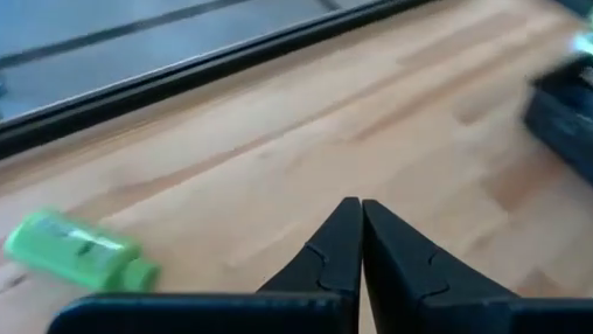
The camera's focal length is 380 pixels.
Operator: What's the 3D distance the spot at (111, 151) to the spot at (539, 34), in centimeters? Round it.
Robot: Roughly 56 centimeters.
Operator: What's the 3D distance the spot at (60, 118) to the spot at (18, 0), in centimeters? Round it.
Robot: Roughly 192 centimeters.
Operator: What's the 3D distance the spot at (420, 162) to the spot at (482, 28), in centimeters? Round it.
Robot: Roughly 27 centimeters.
